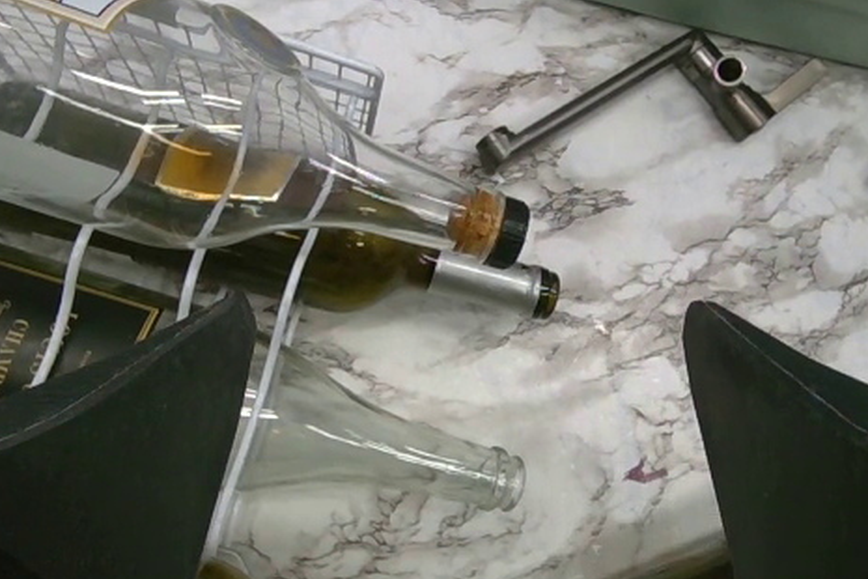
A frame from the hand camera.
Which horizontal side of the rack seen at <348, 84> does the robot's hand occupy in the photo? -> right
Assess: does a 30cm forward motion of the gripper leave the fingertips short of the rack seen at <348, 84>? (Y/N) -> N
